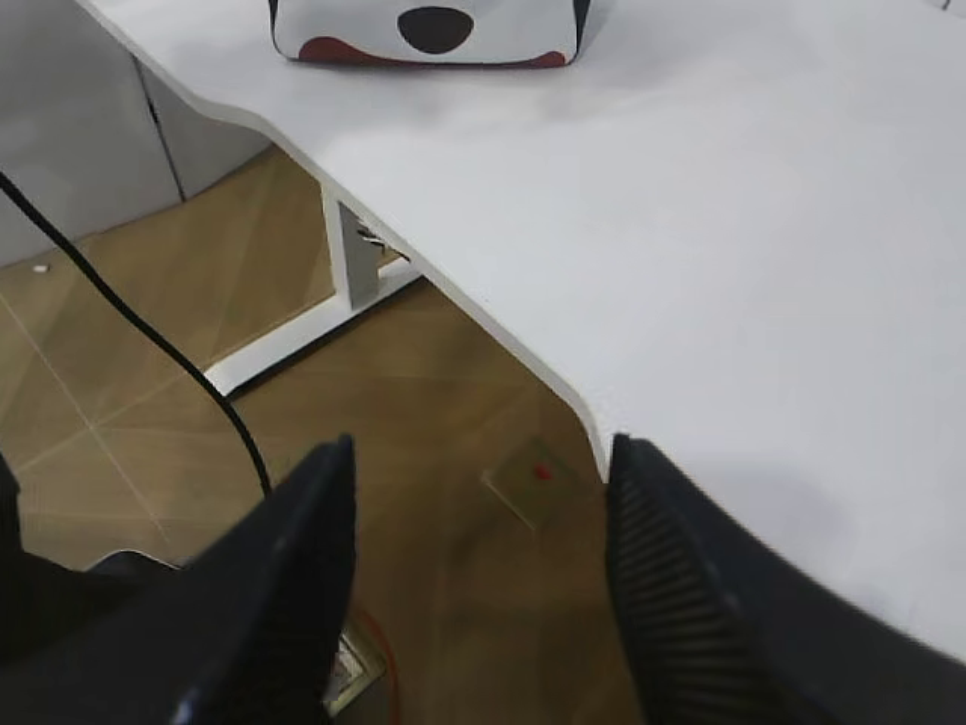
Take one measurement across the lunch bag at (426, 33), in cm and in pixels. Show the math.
True span: about 22.9 cm
Edges: (273, 33), (580, 33)
Span in pixels = 580 - 273 = 307 px
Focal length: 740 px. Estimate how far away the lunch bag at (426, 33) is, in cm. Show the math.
Distance = focal length * true span / span in pixels = 740 * 22.9 / 307 = 55.2 cm
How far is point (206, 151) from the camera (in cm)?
151.3
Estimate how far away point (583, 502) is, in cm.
117.3
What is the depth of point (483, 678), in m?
1.022
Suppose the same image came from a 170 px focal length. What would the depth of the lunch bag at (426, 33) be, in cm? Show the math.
Distance = focal length * true span / span in pixels = 170 * 22.9 / 307 = 12.7 cm
